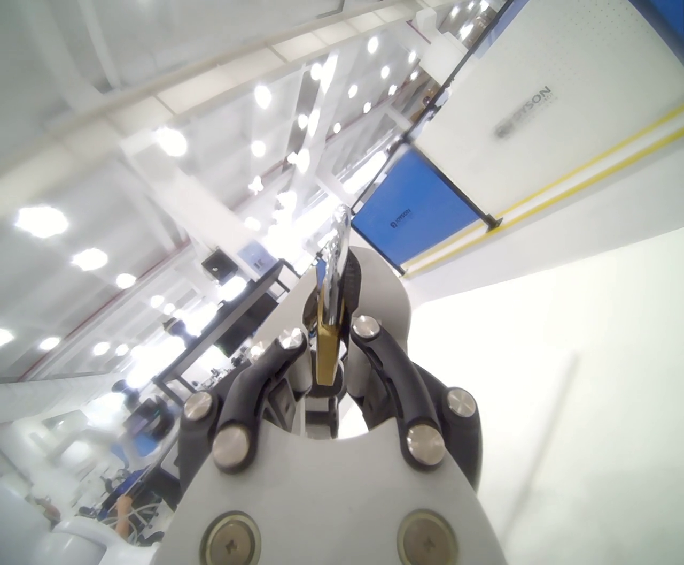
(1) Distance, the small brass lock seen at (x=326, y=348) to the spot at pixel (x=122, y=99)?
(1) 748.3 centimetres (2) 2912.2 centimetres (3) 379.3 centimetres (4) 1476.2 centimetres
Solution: 3
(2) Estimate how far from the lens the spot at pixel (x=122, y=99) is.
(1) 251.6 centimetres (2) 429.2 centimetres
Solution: 1
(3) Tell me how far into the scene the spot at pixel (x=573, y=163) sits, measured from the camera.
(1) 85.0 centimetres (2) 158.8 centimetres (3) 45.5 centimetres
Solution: 2
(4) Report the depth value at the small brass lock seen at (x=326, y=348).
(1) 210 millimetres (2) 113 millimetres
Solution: 2
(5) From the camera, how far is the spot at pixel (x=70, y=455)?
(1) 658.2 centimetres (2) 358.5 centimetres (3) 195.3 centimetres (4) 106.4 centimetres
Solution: 2
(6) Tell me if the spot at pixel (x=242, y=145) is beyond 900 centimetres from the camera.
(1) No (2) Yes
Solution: 1
